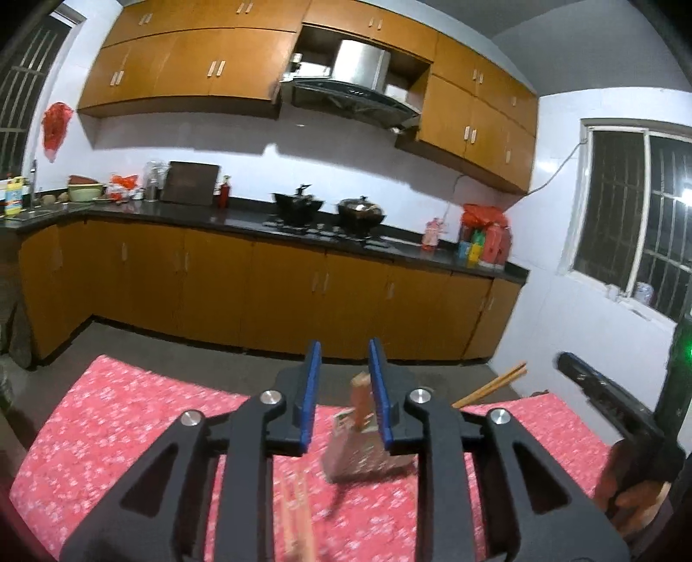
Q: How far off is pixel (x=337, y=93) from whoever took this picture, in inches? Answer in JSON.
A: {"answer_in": 48.4}
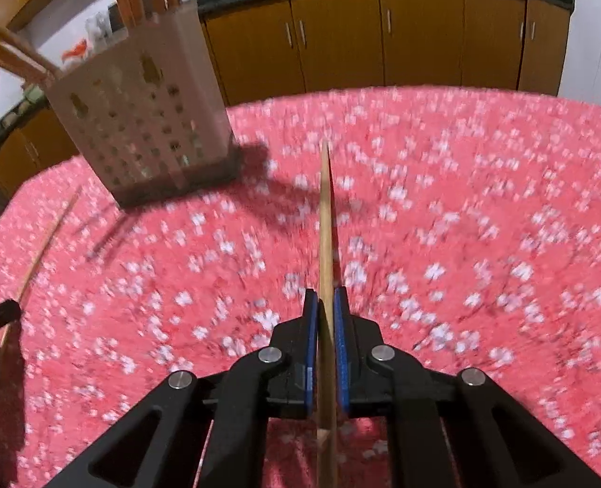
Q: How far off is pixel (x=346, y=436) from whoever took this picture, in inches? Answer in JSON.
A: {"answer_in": 4.2}
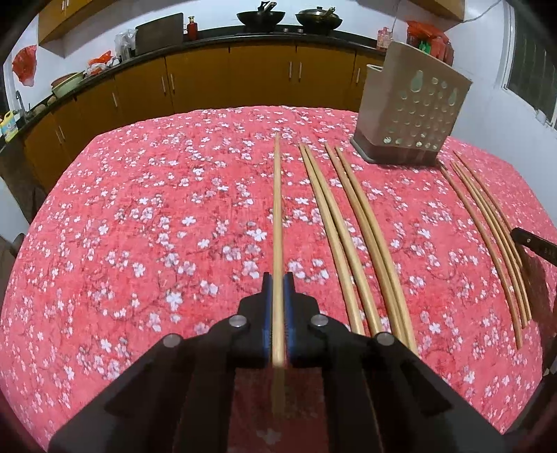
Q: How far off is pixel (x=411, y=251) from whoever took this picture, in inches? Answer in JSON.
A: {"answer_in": 5.8}
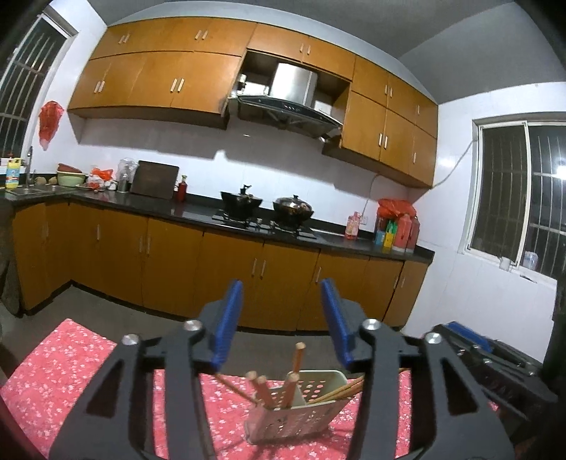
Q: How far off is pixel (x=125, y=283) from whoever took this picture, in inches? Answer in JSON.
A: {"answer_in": 47.6}
